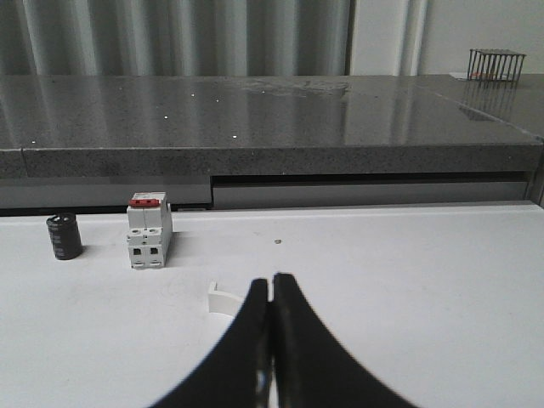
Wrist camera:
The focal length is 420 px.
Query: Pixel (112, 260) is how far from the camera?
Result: Pixel (112, 260) sits about 47.8 cm away.
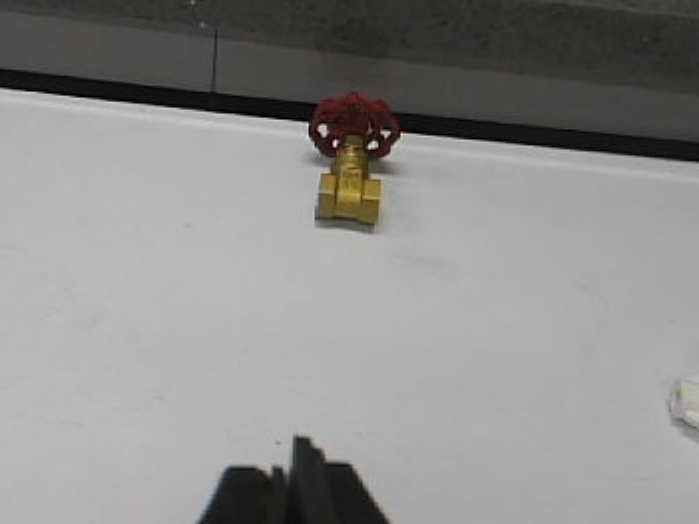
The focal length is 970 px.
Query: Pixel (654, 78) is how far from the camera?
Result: Pixel (654, 78) sits about 59.4 cm away.
